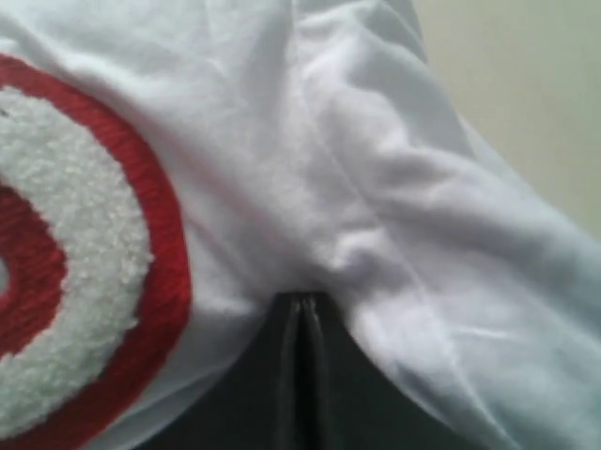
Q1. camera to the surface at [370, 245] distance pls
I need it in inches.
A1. The depth is 4.5 inches.

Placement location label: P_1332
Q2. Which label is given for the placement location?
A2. The label given for the placement location is P_1332.

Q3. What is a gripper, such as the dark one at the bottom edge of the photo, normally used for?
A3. It is normally used for grasping and holding objects.

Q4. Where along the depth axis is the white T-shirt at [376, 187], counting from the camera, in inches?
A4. Looks like 4.6 inches.

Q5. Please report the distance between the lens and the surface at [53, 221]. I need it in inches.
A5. 4.3 inches or so.

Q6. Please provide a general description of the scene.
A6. A piece of white, wrinkled fabric fills most of the view and lies on a pale surface. A textured pattern of red and white rings is visible on the fabric at the left. The dark tip of a gripper appears at the bottom edge.

